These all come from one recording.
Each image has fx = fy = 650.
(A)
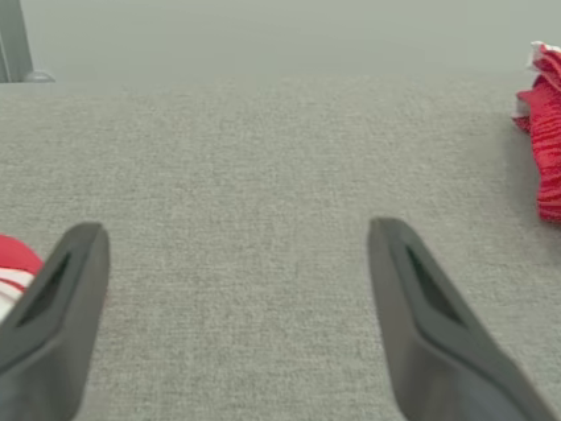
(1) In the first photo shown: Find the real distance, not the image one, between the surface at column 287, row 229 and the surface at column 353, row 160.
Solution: Approximately 2.9 inches
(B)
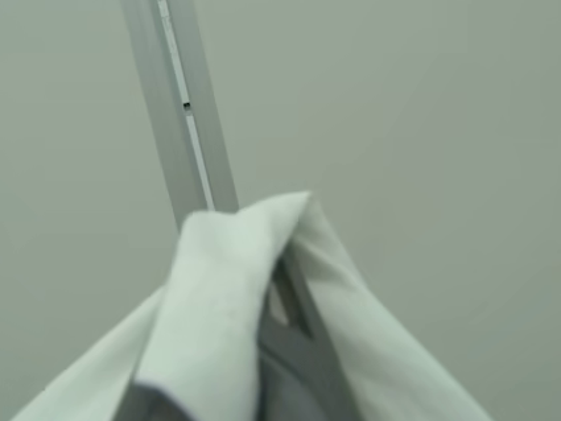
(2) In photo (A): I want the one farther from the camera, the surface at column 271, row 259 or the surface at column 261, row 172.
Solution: The surface at column 261, row 172
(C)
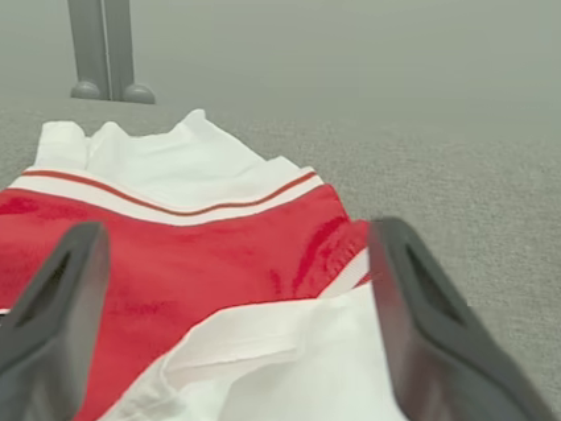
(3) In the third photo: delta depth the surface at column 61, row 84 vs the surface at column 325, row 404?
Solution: Approximately 22.8 inches
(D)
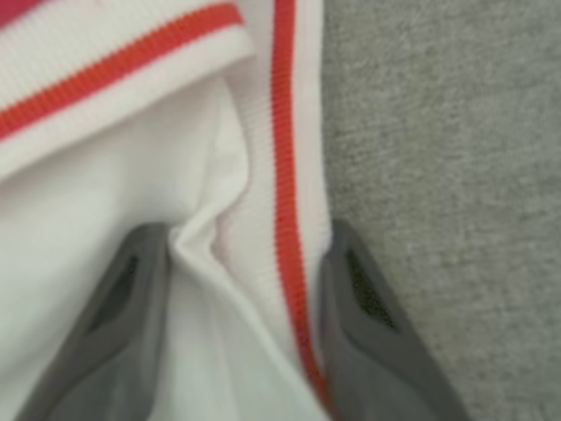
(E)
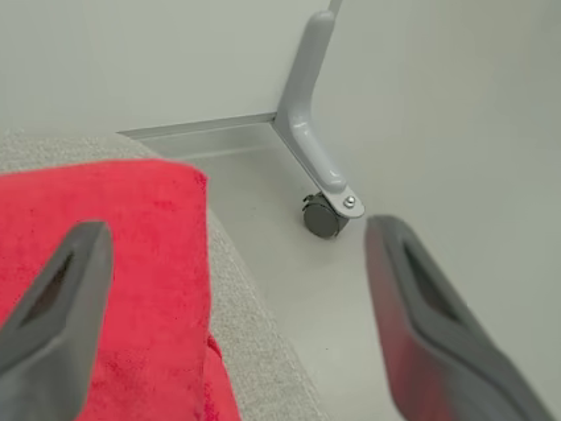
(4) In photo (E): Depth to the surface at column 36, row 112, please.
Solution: Approximately 28.4 inches
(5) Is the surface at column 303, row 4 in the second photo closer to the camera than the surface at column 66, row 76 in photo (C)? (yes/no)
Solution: Yes
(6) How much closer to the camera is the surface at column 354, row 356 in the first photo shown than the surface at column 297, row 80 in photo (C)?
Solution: 21.4 inches
